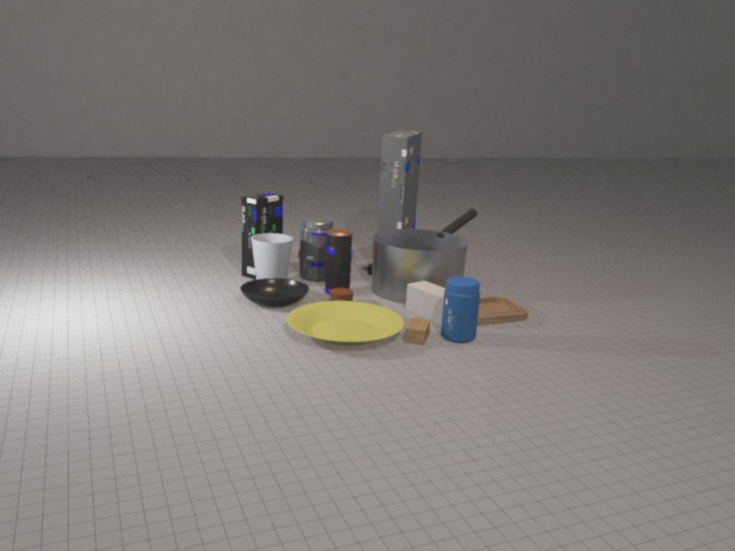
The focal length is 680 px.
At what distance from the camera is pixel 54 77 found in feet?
10.199

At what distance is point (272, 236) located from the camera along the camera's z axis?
1.465m

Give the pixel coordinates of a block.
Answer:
(417, 331)

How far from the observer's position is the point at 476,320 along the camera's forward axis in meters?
1.185

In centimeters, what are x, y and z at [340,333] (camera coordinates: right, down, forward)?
(-4.8, 10.2, 119.2)

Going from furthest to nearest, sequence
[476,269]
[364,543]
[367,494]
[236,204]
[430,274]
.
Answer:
[236,204] > [476,269] > [430,274] > [367,494] > [364,543]

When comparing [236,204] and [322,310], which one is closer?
[322,310]

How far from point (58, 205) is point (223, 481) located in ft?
5.479

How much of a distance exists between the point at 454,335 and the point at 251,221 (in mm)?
533

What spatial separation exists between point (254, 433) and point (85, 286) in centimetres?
70.0

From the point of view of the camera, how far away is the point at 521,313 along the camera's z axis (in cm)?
131.4

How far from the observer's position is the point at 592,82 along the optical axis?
13.998 ft

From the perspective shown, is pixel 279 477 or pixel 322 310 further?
pixel 322 310

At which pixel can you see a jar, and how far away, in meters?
(460, 309), 1.165 meters

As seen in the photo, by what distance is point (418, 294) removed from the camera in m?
1.304

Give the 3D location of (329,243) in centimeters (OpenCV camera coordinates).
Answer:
(-7.7, -6.4, 137.7)

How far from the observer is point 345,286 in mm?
1401

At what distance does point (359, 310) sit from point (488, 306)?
280 millimetres

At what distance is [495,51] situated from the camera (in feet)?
12.944
